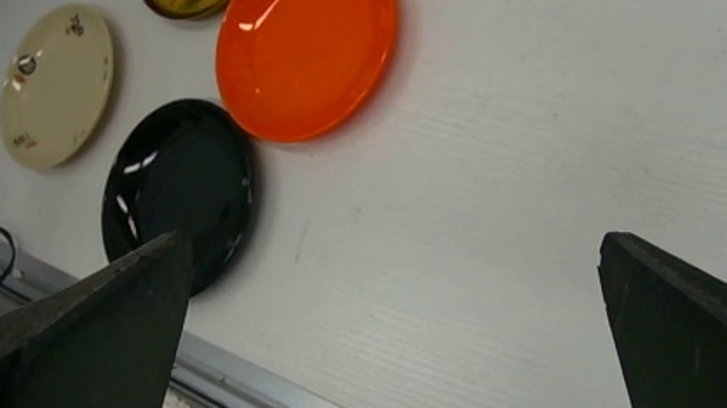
Operator: left/right distance from the fingertips to the round orange plate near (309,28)
In m, please.
Robot: 0.059 left
